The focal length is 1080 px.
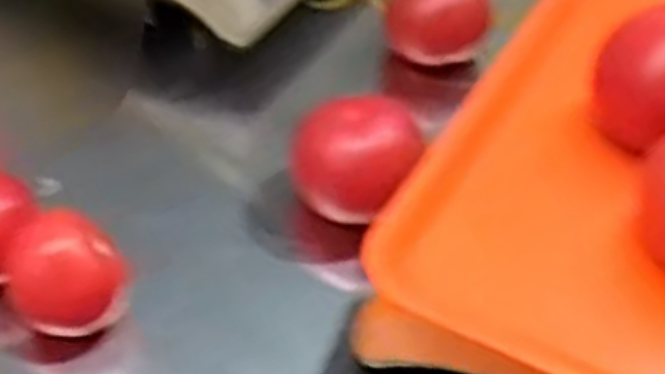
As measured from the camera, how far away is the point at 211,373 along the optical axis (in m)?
0.555

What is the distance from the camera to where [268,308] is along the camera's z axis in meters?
0.645

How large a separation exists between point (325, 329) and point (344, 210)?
3.45 inches

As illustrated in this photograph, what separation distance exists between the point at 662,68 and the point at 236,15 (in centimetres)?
27.8

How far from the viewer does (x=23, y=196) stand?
57.4 cm

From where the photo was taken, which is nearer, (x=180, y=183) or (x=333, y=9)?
(x=180, y=183)

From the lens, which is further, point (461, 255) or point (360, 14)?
point (360, 14)

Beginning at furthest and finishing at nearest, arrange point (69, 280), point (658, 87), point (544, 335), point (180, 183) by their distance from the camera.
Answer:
1. point (180, 183)
2. point (69, 280)
3. point (658, 87)
4. point (544, 335)

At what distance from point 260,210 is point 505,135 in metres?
0.278

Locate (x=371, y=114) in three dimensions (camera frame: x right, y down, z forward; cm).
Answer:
(2.1, -3.9, 58.2)

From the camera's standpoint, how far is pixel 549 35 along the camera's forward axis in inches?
20.95

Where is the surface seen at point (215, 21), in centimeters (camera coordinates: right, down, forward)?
(-7.1, -10.1, 65.9)

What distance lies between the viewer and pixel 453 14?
70.5 cm

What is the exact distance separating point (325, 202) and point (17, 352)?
0.181m

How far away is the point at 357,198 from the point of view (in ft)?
1.910

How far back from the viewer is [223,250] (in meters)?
0.660

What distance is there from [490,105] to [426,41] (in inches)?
8.06

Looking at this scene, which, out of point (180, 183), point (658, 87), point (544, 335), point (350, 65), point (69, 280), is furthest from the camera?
point (350, 65)

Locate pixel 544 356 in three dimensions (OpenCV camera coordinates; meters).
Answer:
(0.082, 0.065, 0.418)

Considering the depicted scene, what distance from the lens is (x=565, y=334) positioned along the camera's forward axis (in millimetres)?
435

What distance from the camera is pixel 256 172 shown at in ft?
2.414

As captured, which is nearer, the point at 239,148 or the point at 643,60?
the point at 643,60
